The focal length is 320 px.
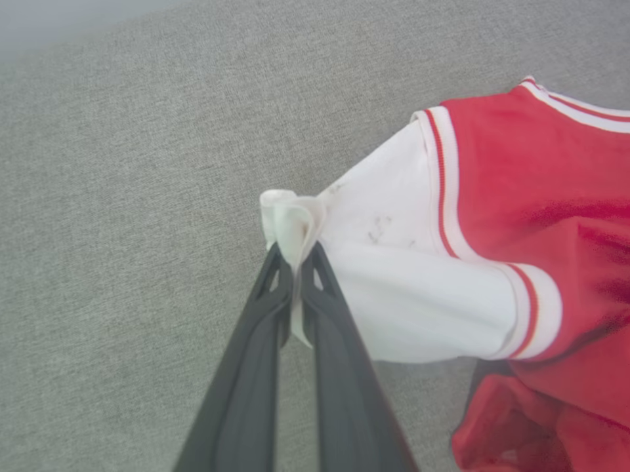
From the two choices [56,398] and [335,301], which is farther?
[56,398]

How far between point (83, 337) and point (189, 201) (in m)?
0.09

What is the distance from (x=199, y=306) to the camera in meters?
0.16

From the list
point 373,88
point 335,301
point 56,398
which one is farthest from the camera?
point 373,88

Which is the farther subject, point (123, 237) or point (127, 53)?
point (127, 53)

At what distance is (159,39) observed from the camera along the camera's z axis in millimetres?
208

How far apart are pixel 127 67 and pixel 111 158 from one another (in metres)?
0.07

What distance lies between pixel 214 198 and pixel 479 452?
181 millimetres

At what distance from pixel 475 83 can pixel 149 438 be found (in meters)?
0.27

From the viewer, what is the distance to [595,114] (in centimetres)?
19.0

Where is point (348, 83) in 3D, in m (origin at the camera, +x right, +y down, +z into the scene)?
(0.021, -0.096, 0.198)

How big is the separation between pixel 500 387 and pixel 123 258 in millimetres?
199

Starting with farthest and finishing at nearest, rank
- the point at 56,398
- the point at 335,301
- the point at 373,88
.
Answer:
the point at 373,88
the point at 56,398
the point at 335,301

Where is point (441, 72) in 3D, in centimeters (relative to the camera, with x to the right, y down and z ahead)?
(8.0, -10.5, 20.1)

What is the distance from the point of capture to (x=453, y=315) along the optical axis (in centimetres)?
11.9

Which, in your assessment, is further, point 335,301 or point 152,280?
point 152,280

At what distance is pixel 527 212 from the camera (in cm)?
16.4

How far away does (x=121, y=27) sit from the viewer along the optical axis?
0.697 ft

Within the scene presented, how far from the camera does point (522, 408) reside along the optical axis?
0.483 feet

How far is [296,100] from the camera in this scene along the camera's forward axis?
0.19 m

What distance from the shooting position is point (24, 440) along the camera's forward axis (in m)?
0.15

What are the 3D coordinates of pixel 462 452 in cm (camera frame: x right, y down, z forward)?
(6.8, 10.1, 15.0)

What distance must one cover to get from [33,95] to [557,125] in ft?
1.07
